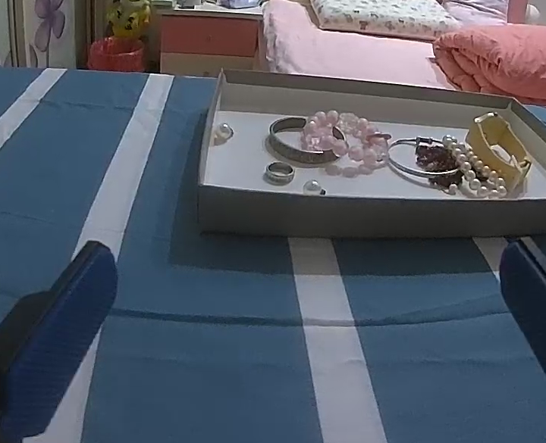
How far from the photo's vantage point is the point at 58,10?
5.441ft

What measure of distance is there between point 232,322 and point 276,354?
0.096ft

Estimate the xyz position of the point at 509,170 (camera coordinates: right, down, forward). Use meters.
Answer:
(0.197, -0.036, 0.353)

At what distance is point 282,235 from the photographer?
0.975 ft

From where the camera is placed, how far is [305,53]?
153.5cm

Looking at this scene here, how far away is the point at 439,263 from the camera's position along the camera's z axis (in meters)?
0.289

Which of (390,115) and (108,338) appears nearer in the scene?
(108,338)

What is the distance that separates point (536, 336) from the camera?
0.089 meters

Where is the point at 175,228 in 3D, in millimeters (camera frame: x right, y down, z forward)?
(-62, 6, 296)

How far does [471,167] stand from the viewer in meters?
0.362

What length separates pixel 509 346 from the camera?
0.765ft

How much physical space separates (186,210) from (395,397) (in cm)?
17.9

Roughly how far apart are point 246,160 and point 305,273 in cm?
12.7

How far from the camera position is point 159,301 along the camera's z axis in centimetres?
24.6

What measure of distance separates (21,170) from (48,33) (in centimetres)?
161.3

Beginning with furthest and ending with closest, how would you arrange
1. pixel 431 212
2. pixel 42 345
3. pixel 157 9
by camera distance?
pixel 157 9, pixel 431 212, pixel 42 345

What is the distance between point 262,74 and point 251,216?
0.208 metres

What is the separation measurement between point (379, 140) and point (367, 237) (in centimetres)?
12.9

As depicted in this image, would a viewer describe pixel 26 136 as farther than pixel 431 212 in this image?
Yes

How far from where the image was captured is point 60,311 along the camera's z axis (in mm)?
86

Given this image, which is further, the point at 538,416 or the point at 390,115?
the point at 390,115

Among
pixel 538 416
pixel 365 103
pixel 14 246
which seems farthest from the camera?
pixel 365 103

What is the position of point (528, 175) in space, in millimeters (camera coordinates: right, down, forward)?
(237, -34, 388)
